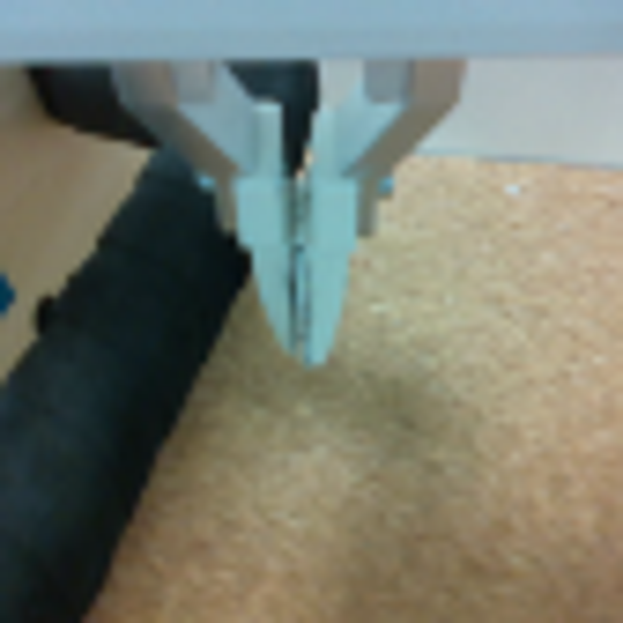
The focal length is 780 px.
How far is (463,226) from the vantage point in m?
0.37

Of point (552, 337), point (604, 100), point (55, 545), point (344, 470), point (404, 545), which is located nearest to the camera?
point (55, 545)

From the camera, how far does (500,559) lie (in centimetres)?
26.8

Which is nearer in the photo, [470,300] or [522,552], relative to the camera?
[522,552]

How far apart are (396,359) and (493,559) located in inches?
3.61

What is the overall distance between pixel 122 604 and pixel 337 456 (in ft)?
0.30

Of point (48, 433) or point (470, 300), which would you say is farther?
point (470, 300)

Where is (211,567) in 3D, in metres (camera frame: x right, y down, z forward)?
(-0.038, 0.091, 0.279)

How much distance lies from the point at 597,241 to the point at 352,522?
0.17m

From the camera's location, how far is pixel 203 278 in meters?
0.33

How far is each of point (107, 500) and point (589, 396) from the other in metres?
0.18

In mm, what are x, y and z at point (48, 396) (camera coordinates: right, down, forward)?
(-95, 30, 275)

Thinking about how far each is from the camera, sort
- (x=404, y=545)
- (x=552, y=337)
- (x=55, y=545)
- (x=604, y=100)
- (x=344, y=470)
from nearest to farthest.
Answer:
(x=55, y=545) < (x=404, y=545) < (x=344, y=470) < (x=552, y=337) < (x=604, y=100)

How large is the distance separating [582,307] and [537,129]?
121 millimetres

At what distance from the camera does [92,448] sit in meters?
0.27

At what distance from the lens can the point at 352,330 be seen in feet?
1.12

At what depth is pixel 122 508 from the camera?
281 millimetres

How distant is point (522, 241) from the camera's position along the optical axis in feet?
1.19

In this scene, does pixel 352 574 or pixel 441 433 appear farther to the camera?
pixel 441 433

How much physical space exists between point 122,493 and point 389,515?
0.10m

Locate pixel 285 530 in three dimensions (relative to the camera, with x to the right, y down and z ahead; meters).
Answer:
(-0.012, 0.079, 0.284)

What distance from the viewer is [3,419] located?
10.55 inches

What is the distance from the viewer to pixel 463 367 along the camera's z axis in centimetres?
32.1
